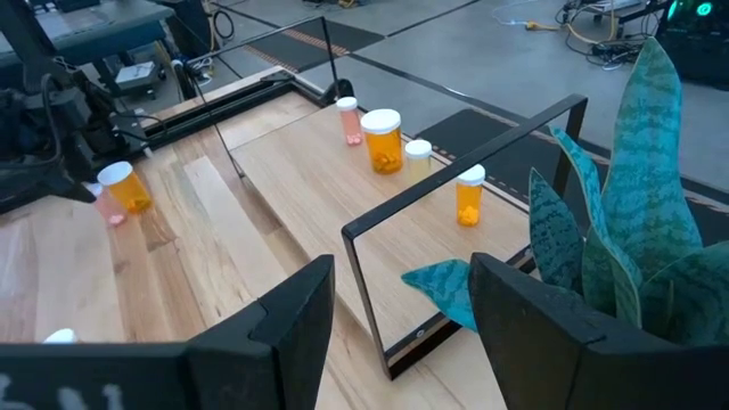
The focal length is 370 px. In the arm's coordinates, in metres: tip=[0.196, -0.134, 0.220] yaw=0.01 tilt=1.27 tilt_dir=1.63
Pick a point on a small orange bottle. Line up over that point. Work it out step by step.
Small orange bottle: at (467, 194)
Spot straight below the gripper: below the picture
Offset right in the picture: about 0.060 m
Offset up in the picture: about 0.206 m
Picture right, in the arm's axes = (cos(yaw), sin(yaw)) = (cos(0.01), sin(0.01)) = (1.000, 0.010)
Picture up, in the arm's axes = (-sin(yaw), cos(yaw)) = (-0.010, 1.000)
Move = offset right * picture right + offset up * picture up = 0.060 * (1.000, 0.010) + 0.206 * (-0.010, 1.000) = (0.058, 0.207) m
Target = tip + move = (0.196, -0.134) + (0.058, 0.207) = (0.254, 0.073) m
Distance to move = sqrt(0.058^2 + 0.207^2) = 0.215 m
Lined up before moving (within 0.02 m)? 0.215 >= 0.02, so no
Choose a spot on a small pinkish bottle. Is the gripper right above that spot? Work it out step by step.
Small pinkish bottle: at (345, 103)
Spot straight below the gripper: below the picture
Offset right in the picture: about -0.060 m
Offset up in the picture: about 0.384 m
Picture right, in the arm's axes = (cos(yaw), sin(yaw)) = (cos(0.01), sin(0.01)) = (1.000, 0.010)
Picture up, in the arm's axes = (-sin(yaw), cos(yaw)) = (-0.010, 1.000)
Move = offset right * picture right + offset up * picture up = -0.060 * (1.000, 0.010) + 0.384 * (-0.010, 1.000) = (-0.064, 0.383) m
Target = tip + move = (0.196, -0.134) + (-0.064, 0.383) = (0.132, 0.249) m
Distance to move = sqrt((-0.064)^2 + 0.383^2) = 0.388 m
Lined up (within 0.02 m)? 0.388 >= 0.02, so no
